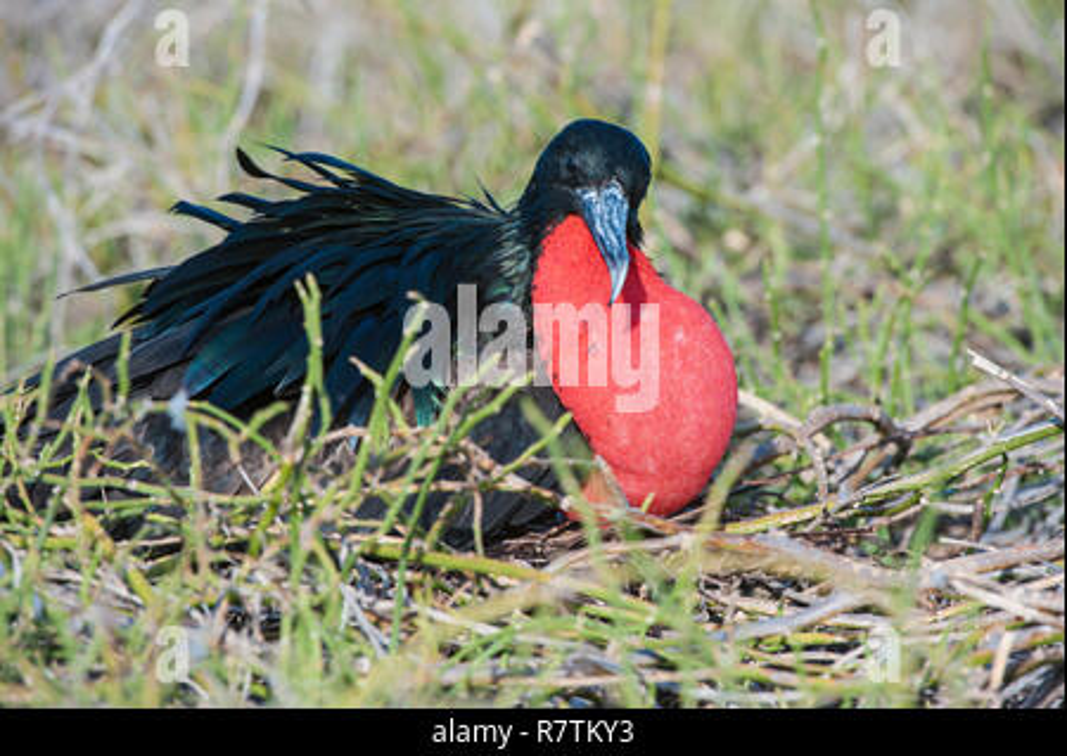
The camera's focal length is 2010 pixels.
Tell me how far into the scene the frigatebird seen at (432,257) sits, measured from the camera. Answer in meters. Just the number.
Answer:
1.41
